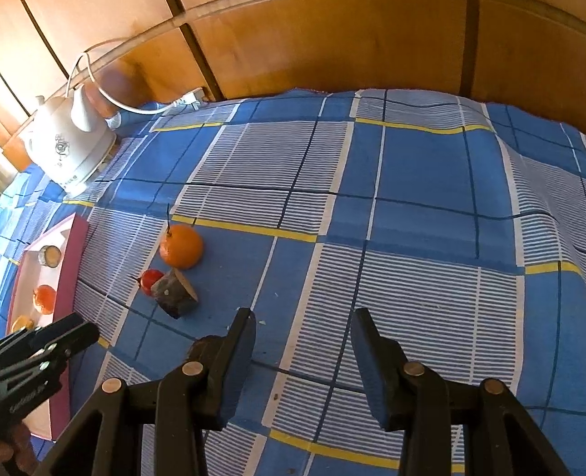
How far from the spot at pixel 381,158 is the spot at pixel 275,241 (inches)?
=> Roughly 5.2 in in a straight line.
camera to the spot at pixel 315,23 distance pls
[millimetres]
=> Around 278 mm.
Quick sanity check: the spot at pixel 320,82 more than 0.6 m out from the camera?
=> No
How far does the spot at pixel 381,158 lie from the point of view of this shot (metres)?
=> I'd say 0.261 m.
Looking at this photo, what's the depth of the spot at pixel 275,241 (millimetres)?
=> Somewhere near 243 mm.
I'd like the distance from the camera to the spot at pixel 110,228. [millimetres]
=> That's 309 mm.
